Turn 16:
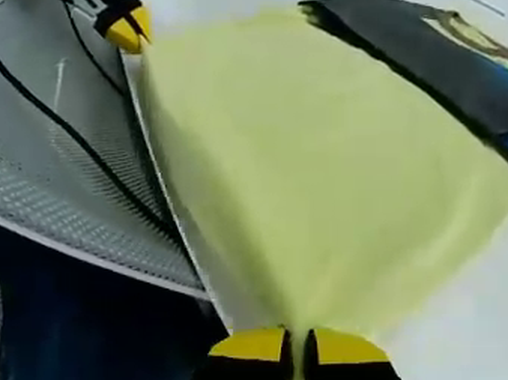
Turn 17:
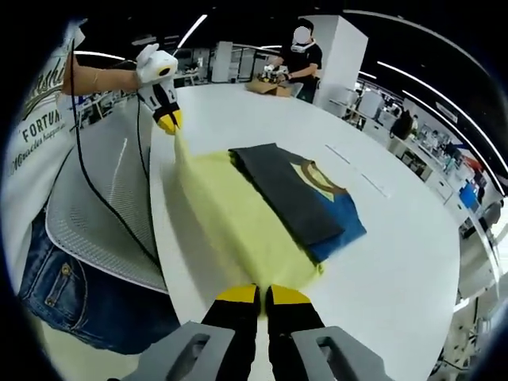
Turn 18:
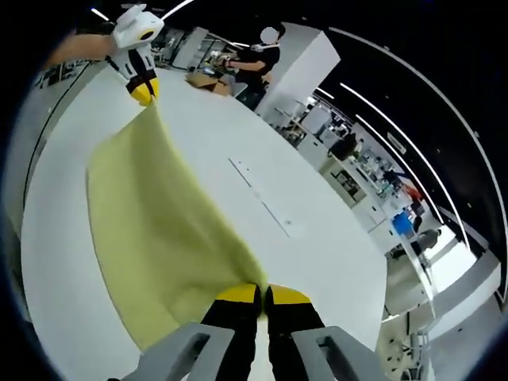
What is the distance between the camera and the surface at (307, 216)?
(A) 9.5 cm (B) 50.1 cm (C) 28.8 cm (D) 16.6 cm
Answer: (B) 50.1 cm
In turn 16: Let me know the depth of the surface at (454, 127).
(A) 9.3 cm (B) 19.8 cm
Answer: (B) 19.8 cm
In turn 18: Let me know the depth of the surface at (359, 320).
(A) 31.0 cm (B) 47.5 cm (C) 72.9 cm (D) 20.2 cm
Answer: (A) 31.0 cm
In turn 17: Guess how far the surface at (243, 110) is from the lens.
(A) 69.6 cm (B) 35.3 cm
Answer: (A) 69.6 cm
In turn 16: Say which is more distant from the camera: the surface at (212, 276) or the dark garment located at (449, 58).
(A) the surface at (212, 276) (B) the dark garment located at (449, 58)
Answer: (B) the dark garment located at (449, 58)
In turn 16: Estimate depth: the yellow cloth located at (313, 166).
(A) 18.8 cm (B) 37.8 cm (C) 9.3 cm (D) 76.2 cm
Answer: (A) 18.8 cm
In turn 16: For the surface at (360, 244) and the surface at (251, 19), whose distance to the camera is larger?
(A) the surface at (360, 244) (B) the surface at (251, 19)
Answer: (B) the surface at (251, 19)
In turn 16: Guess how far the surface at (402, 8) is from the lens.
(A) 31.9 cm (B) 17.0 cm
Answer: (A) 31.9 cm
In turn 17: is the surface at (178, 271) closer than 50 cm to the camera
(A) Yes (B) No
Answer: (A) Yes
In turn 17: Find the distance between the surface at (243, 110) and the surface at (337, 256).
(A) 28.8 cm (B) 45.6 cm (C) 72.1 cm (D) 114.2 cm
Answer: (C) 72.1 cm
